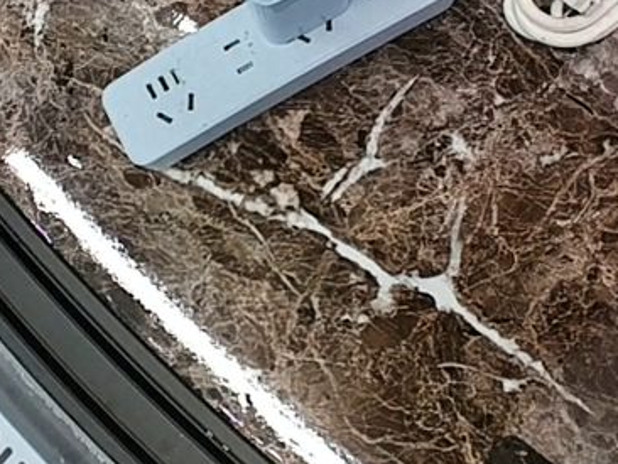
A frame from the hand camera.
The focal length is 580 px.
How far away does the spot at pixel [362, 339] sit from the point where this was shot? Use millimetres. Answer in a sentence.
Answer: The z-distance from the camera to the spot at pixel [362, 339] is 263 millimetres.
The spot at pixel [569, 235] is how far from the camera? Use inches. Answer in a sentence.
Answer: Along the camera's viewing axis, the spot at pixel [569, 235] is 10.2 inches out.
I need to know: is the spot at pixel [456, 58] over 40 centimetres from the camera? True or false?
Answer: false
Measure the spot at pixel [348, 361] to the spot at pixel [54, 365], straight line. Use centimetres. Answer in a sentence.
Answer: The Euclidean distance from the spot at pixel [348, 361] to the spot at pixel [54, 365] measures 14.9 centimetres.
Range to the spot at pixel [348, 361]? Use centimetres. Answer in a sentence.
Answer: The range from the camera to the spot at pixel [348, 361] is 26.3 centimetres.
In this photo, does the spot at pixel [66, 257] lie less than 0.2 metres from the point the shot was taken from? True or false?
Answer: false
